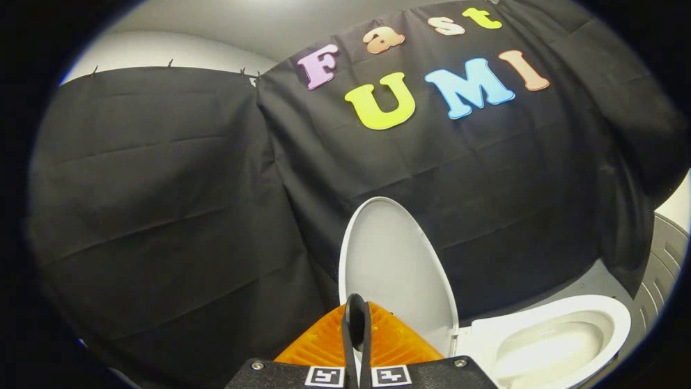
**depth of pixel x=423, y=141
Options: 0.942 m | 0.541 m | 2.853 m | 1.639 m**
0.942 m

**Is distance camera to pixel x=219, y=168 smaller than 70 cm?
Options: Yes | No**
No

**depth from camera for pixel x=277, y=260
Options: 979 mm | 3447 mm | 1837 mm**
979 mm

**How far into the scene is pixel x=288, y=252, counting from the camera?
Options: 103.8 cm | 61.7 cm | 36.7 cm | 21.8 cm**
103.8 cm

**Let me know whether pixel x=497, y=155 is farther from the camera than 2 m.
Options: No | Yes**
No

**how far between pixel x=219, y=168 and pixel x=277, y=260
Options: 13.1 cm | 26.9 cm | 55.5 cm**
55.5 cm

